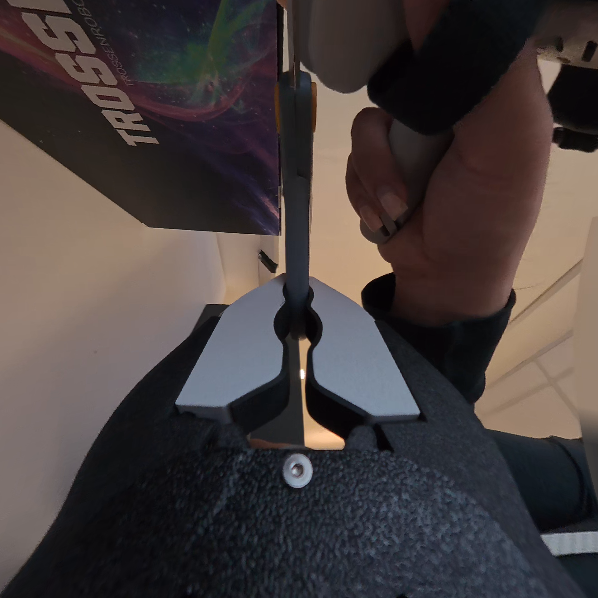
In this image, the depth of the shiny metal strip at (x=291, y=417) is roughly 0.444 m.
The white handle at (x=404, y=155) lies at roughly 0.119 m from the camera.
The distance between the lens and the point at (x=501, y=369) is 1.588 m.
Between the point at (x=471, y=429) and the point at (x=544, y=418), the lens is nearest to the point at (x=471, y=429).
